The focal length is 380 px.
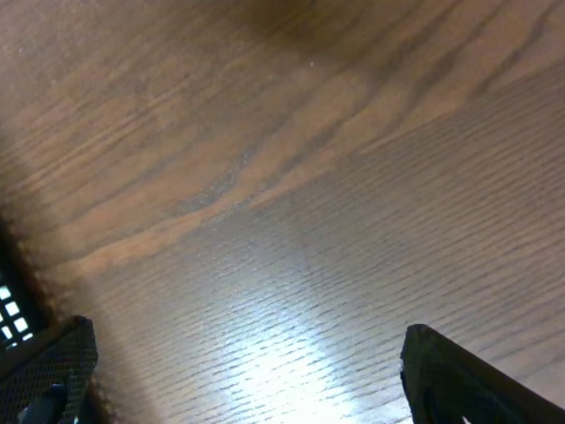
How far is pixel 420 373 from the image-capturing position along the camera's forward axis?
89 mm

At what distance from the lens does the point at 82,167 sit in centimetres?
24.6

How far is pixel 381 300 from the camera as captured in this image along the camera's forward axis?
24.2cm

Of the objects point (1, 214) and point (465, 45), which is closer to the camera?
point (465, 45)

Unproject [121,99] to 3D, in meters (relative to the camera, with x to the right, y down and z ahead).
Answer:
(-0.104, -0.073, 0.238)

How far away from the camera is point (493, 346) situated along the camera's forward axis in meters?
0.24

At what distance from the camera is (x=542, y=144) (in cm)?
22.3

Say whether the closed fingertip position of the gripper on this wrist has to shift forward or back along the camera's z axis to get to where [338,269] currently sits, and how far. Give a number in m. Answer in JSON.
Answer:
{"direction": "forward", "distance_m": 0.147}

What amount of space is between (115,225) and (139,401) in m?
0.13

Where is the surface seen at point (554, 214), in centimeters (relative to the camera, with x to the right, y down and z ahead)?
(15.1, 0.2, 22.7)

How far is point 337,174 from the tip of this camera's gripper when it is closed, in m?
0.16

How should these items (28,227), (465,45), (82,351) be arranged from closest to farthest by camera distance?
(82,351) → (465,45) → (28,227)

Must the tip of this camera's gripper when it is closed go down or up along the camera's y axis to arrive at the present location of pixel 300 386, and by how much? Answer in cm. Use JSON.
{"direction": "down", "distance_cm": 8.1}

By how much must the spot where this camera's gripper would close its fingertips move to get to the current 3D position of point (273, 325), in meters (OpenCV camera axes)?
(0.003, 0.039, 0.155)

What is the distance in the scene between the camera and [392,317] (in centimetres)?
24.2

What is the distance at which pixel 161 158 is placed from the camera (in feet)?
0.79

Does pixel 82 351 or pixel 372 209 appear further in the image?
pixel 372 209

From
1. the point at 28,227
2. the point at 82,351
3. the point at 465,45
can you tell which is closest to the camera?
the point at 82,351

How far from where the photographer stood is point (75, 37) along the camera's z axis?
9.24 inches

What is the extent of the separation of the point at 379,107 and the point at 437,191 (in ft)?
0.19

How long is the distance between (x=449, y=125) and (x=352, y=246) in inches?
3.47

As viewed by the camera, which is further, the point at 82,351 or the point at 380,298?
the point at 380,298

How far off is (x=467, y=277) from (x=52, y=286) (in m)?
0.28

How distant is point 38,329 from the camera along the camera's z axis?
25.1cm

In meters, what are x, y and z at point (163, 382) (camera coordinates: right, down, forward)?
(-0.084, 0.120, 0.262)

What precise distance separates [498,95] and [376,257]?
0.368ft

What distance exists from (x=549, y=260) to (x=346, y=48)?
0.17 meters
